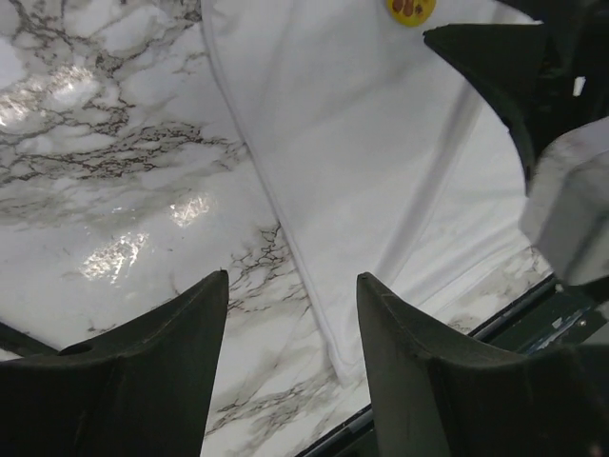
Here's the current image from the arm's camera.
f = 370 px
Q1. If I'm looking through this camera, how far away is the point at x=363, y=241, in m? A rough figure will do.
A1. 0.28

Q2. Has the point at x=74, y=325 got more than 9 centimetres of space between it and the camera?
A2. yes

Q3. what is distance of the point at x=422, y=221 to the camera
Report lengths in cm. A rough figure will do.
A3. 30

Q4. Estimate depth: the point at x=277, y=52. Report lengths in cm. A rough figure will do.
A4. 21

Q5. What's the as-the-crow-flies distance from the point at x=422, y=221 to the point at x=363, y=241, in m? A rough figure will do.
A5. 0.05

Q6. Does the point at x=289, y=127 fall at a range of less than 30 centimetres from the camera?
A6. yes

